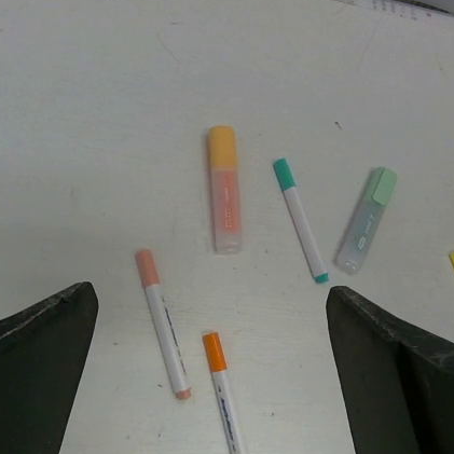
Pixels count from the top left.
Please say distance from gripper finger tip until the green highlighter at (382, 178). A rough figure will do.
Something like 321 mm.
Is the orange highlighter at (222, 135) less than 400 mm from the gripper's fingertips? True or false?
True.
